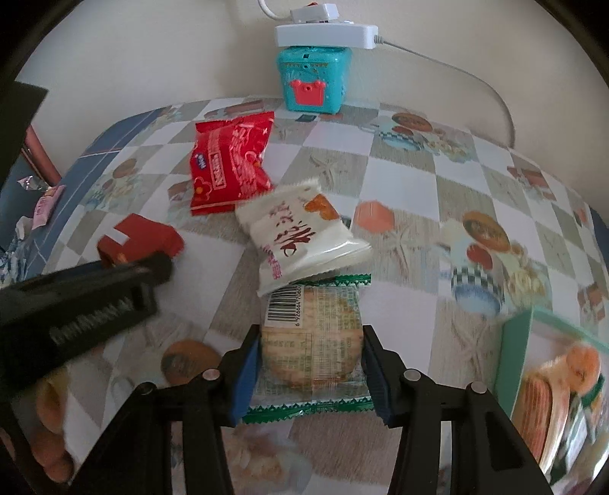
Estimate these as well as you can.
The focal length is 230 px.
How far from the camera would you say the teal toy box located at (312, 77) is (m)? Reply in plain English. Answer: The estimated depth of the teal toy box located at (312, 77) from the camera is 0.200m.
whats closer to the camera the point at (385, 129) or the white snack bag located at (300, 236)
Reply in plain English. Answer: In this photo, of the point at (385, 129) and the white snack bag located at (300, 236), the one closer to the camera is the white snack bag located at (300, 236).
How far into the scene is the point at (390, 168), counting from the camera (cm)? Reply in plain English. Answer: The distance from the camera to the point at (390, 168) is 19.0cm.
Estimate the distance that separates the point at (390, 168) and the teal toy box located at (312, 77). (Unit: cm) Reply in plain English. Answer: The estimated distance from the teal toy box located at (312, 77) to the point at (390, 168) is 14.3cm.
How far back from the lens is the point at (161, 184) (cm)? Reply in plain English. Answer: The range from the camera to the point at (161, 184) is 20.1cm.
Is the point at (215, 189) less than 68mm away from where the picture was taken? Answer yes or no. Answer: no
